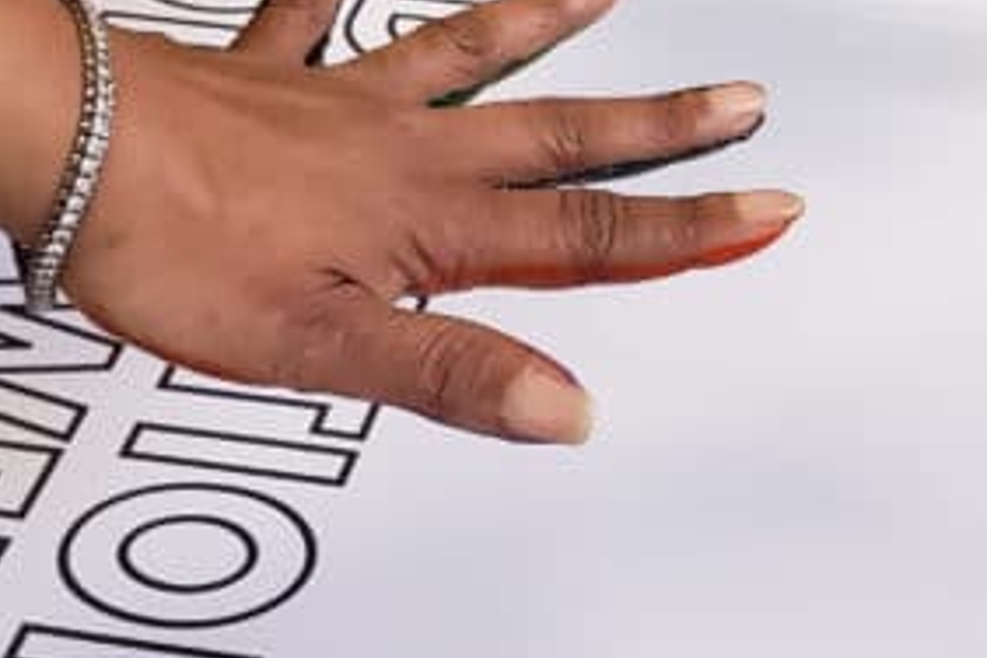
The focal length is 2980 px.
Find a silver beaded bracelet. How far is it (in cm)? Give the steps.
Position in the image: (75, 166)
Edge pixels: (47, 309), (96, 15)
Span in pixels = √((96 - 47)² + (309 - 15)²) = 298 px
Physical span ≈ 6.9 cm
Depth = focal length × physical span / span in pixels = 2980 × 6.9 / 298 = 69.0 cm
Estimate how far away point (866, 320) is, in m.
0.776
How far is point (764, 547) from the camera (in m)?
0.718
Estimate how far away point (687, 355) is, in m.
0.772
